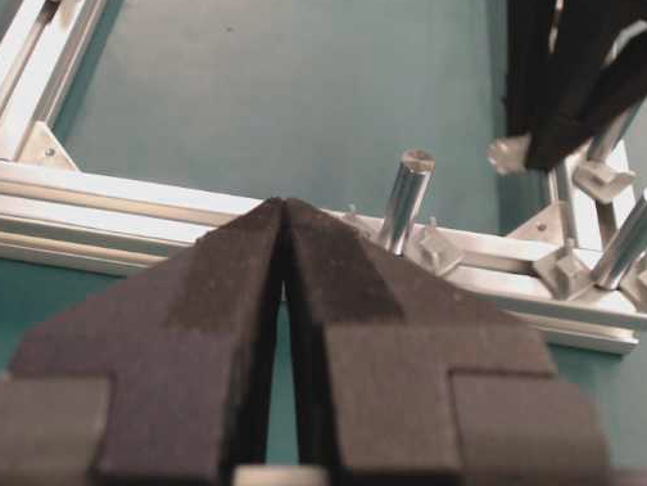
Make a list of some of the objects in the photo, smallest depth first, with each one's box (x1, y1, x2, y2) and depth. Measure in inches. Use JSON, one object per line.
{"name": "silver metal rod", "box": [379, 150, 435, 256], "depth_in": 11.9}
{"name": "silver metal rod", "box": [587, 104, 641, 163], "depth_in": 14.5}

